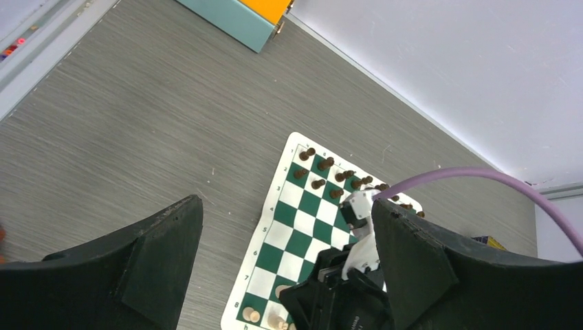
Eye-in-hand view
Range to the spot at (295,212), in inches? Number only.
19.3

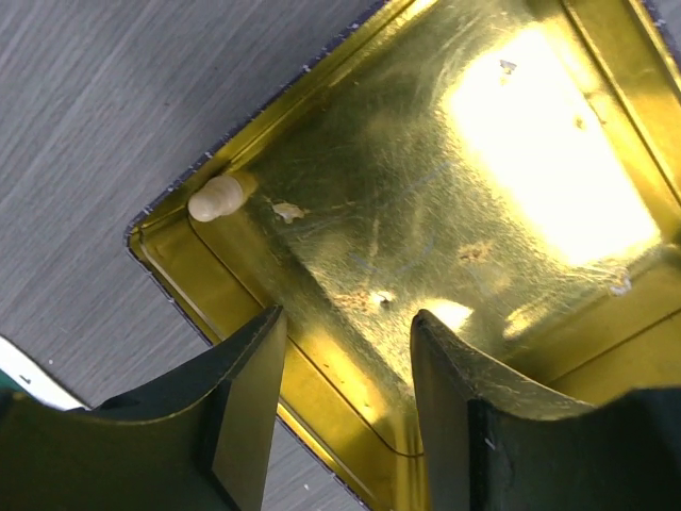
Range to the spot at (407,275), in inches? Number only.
8.0

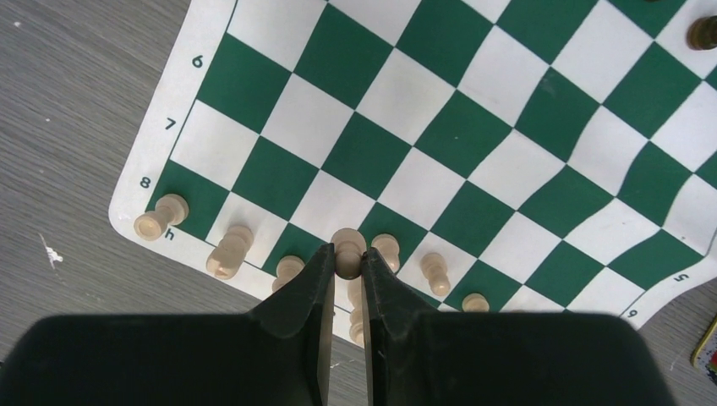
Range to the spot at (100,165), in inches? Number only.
7.9

